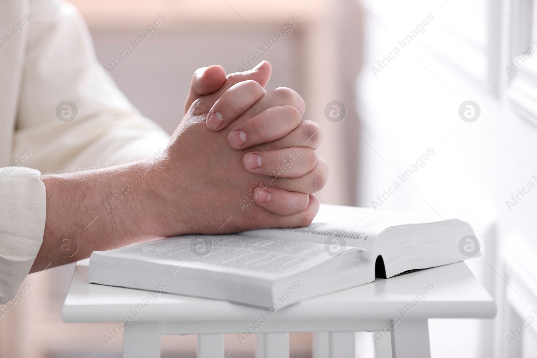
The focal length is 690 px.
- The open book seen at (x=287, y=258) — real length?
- 27.0 cm.
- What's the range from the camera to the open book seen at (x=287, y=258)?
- 47.0 cm.
